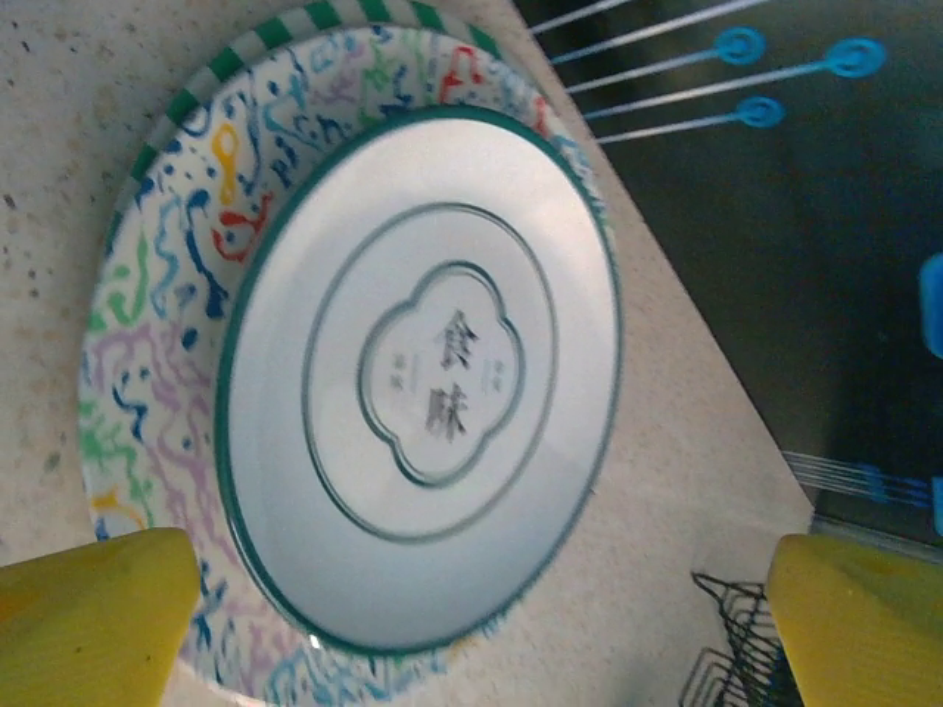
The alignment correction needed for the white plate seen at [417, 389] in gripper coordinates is 2.4 centimeters to the left and 4.1 centimeters down.
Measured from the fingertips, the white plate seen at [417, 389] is 13.2 centimeters away.
